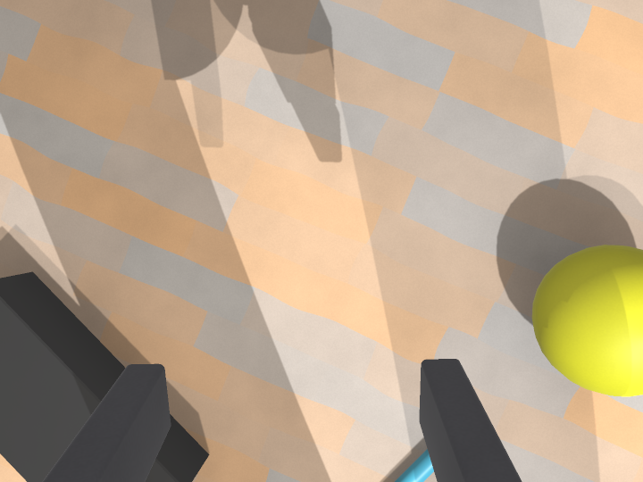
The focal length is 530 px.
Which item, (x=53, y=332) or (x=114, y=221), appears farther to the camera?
(x=114, y=221)

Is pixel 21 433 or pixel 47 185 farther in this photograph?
pixel 47 185

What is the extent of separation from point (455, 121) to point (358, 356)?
13.1 centimetres

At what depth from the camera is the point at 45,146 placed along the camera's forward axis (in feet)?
0.934

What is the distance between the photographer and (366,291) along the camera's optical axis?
274 mm

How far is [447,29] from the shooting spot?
0.262 metres

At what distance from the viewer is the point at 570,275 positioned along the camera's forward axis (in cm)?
22.2

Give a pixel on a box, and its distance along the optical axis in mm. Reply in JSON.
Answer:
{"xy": [62, 386], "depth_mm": 252}

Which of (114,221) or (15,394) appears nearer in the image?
(15,394)

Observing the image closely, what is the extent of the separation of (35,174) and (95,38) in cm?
8.0

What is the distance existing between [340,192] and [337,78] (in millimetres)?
58

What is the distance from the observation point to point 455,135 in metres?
0.265

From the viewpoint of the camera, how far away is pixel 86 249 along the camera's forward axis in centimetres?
28.6

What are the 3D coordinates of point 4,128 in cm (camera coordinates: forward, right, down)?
(28.6, -17.2, -6.1)

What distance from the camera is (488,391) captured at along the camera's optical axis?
272 mm

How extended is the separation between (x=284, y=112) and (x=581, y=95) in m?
0.148

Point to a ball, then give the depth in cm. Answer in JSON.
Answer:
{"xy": [594, 319], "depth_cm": 20.8}

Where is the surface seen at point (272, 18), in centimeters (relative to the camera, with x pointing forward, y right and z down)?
(27.0, -2.5, -11.4)

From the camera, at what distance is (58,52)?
0.921 ft
